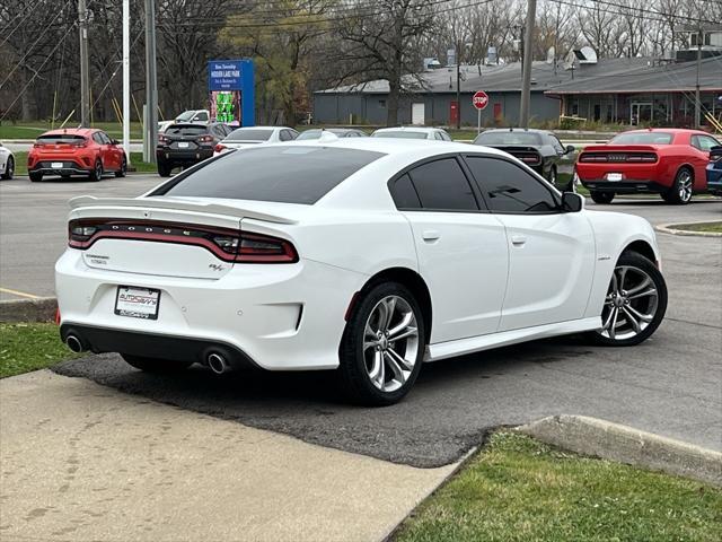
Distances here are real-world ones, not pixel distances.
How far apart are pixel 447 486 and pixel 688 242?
40.8 feet

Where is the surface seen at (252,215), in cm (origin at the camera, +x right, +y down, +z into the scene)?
(-57, -29, 592)

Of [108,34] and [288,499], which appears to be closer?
[288,499]

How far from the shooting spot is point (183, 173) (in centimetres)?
752

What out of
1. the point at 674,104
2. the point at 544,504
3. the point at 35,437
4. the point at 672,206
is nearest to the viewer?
the point at 544,504

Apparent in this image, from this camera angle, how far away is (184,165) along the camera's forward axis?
35.4 meters

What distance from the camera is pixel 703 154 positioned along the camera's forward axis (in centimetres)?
2478

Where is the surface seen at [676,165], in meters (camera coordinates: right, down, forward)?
(6.70, -2.24, 23.92)

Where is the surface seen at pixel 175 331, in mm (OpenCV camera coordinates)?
(-988, 321, 5988)

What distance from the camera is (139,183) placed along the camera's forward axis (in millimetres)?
31438

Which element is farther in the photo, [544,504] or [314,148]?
[314,148]

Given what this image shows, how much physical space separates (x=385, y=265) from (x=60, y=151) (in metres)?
26.6

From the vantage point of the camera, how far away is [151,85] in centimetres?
3891

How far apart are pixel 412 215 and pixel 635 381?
197 centimetres

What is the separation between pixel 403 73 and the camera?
258 ft

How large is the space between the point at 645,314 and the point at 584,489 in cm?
405

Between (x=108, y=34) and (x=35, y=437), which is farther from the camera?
(x=108, y=34)

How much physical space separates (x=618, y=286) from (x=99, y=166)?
2596 cm

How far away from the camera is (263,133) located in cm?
3216

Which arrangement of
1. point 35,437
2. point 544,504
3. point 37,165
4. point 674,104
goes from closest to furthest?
point 544,504 → point 35,437 → point 37,165 → point 674,104

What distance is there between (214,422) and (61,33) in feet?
251

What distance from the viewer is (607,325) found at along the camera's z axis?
855cm

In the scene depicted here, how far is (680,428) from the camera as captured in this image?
248 inches
